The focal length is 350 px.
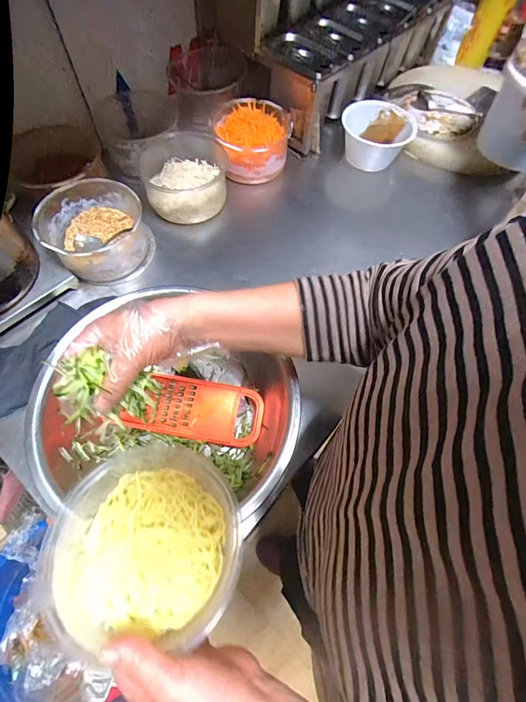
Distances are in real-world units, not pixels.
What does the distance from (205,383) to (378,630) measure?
381 mm

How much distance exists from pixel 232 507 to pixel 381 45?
3.316 feet

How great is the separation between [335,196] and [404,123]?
0.746ft

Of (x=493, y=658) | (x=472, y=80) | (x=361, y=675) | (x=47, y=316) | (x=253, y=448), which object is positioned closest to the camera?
(x=493, y=658)

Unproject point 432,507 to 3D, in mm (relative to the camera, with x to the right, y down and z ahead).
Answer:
(96, 89, 196)

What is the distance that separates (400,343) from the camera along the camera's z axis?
275mm

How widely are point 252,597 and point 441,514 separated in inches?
46.30

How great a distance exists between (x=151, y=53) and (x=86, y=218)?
1.248 feet

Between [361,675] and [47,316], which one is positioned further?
[47,316]

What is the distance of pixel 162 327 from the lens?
313 mm

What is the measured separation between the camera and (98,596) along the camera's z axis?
11.73 inches

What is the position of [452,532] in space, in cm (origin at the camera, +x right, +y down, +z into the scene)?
(10.0, 9.6, 18.3)

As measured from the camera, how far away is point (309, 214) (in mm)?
777

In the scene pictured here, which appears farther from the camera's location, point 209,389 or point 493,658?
point 209,389

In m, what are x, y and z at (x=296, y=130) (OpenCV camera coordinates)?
(0.075, -0.496, 0.778)

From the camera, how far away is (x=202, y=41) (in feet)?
2.60

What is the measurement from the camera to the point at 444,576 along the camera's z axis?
7.06 inches

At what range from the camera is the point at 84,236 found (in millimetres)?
657

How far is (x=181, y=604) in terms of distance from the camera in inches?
11.57

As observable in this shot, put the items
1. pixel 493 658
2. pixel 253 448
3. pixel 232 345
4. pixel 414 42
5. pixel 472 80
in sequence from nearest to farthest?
pixel 493 658 < pixel 232 345 < pixel 253 448 < pixel 414 42 < pixel 472 80

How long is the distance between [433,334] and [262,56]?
80.0cm

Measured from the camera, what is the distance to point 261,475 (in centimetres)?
46.4

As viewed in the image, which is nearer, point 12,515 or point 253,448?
point 253,448
